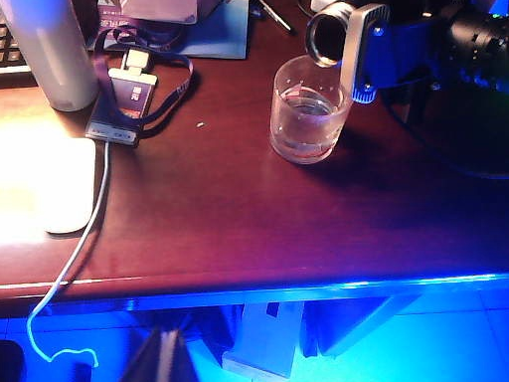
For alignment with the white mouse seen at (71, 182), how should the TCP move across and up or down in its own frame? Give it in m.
left 0.14 meters / down 0.18 meters
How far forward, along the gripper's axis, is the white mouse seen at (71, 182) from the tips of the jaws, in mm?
343 millimeters
